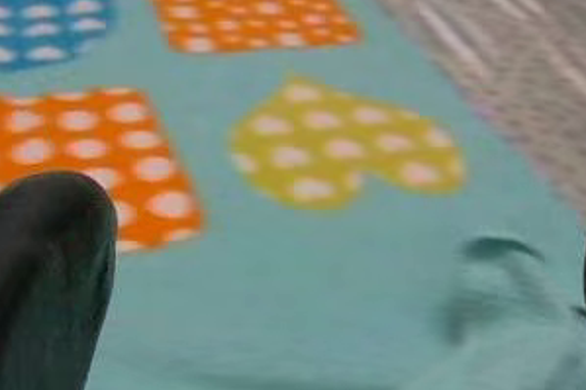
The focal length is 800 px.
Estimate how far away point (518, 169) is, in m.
0.450
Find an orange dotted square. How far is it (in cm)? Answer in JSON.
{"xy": [212, 6], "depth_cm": 56.5}
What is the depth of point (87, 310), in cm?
9.2
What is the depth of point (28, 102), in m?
0.442
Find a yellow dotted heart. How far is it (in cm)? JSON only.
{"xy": [308, 144], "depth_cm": 44.2}
